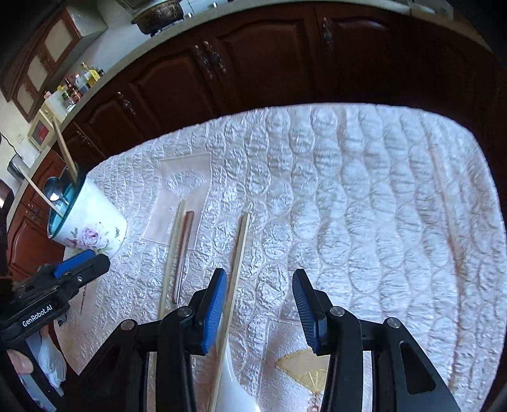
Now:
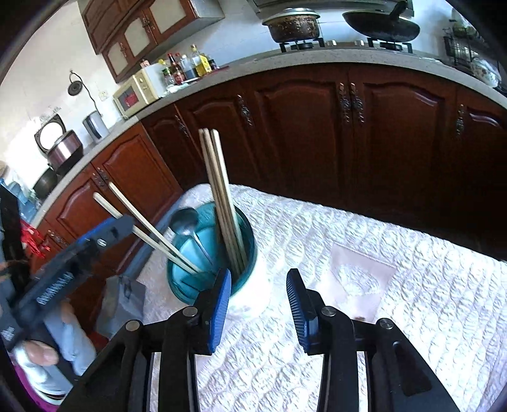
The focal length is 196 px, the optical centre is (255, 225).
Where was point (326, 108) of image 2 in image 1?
[189, 72]
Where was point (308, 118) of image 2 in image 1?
[177, 88]
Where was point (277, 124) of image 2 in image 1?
[154, 104]
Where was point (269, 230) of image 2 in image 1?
[121, 178]
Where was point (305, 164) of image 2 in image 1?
hidden
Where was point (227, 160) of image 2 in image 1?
hidden
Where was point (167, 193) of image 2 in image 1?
hidden
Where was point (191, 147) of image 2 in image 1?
[97, 155]
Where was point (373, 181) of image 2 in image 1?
hidden
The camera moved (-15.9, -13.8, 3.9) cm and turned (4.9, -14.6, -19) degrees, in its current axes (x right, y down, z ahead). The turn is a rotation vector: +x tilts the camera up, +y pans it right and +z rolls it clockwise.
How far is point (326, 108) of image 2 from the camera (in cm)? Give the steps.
In image 1: (189, 72)
Lens distortion: too large to triangulate
Depth: about 56.1 cm
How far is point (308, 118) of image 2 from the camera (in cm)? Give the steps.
In image 1: (177, 88)
Lens distortion: too large to triangulate
Depth: about 62.8 cm
